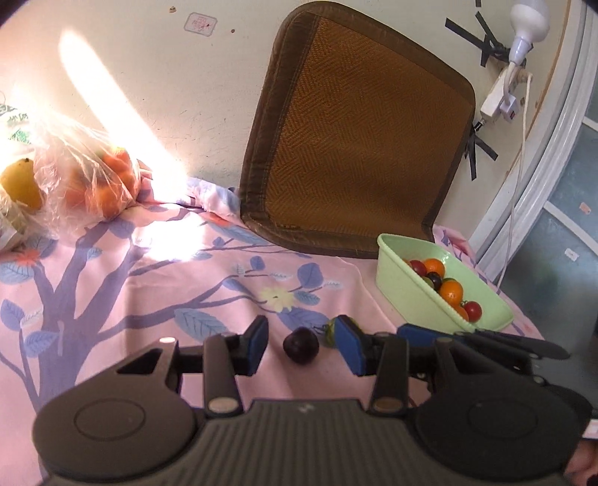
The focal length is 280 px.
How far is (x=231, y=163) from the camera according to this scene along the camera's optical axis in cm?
34.0

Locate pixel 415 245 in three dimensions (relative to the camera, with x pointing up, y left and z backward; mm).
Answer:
(17, -154, -370)

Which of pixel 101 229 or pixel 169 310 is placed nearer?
pixel 169 310

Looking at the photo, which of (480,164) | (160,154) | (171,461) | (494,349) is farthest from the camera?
(480,164)

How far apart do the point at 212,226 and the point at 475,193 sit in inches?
23.54

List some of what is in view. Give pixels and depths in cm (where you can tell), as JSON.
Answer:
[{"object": "yellow fruit", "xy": [20, 183]}, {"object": "dark purple fruit", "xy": [301, 345], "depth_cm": 17.7}]

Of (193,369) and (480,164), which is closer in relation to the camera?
(193,369)

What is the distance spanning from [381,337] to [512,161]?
74.6 cm

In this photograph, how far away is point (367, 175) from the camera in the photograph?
0.402 m

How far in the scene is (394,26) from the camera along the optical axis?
0.276 meters

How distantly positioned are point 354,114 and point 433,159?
181 mm

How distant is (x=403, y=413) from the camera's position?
0.055 metres

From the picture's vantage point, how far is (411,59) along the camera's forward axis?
0.304m

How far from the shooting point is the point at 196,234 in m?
0.271

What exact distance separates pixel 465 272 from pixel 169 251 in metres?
0.388

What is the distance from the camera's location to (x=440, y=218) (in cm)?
57.4

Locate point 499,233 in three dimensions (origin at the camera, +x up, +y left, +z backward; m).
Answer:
(0.063, -0.524, -0.621)

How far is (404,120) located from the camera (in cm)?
36.5
